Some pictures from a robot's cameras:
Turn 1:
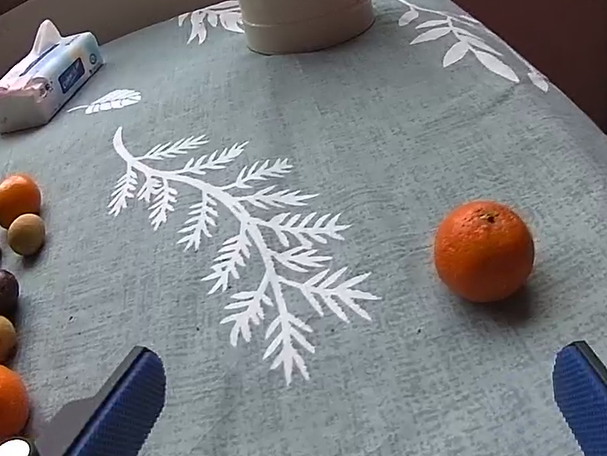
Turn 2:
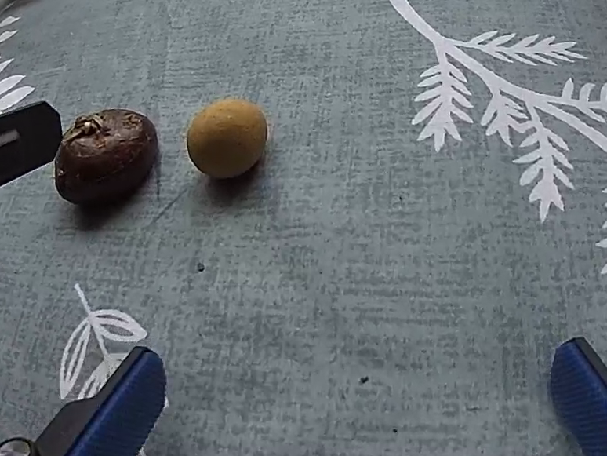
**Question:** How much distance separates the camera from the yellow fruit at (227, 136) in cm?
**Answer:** 14.8 centimeters

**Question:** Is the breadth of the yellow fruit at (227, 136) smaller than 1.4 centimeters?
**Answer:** Nope

